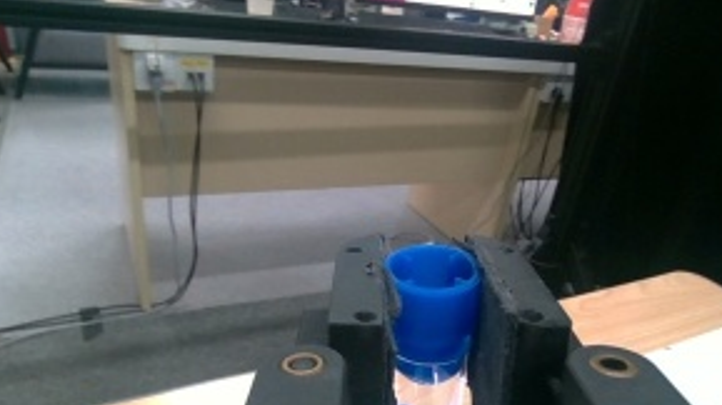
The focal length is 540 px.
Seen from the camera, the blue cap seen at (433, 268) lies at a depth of 0.11 m.
